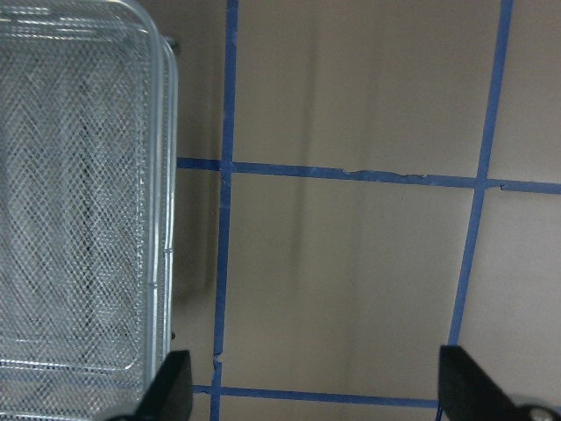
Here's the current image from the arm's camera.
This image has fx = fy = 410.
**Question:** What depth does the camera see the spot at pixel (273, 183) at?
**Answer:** 38.3 centimeters.

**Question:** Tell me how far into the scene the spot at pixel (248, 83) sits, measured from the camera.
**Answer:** 36.4 centimeters.

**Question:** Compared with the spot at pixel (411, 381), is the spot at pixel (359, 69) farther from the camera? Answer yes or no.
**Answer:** No.

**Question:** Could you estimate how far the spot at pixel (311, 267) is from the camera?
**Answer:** 40.1 centimeters.

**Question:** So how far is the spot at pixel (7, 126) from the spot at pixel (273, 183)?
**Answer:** 23.8 centimeters.

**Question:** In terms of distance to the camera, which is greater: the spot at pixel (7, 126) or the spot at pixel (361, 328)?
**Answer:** The spot at pixel (361, 328).

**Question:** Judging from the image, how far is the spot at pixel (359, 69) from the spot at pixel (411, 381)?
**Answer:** 31.8 centimeters.

